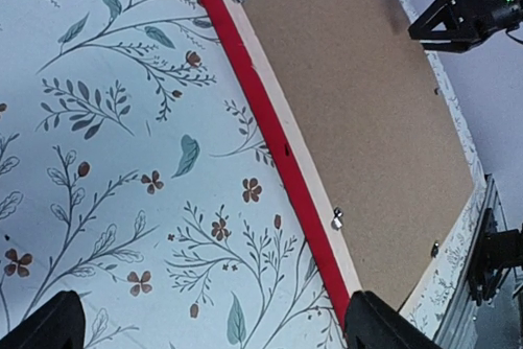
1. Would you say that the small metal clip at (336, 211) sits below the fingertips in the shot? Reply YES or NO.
NO.
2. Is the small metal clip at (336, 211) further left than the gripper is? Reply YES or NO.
NO.
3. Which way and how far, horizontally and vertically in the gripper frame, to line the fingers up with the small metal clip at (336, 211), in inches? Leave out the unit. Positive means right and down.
(3.4, 2.6)
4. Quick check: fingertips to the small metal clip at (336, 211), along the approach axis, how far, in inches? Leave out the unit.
5.2
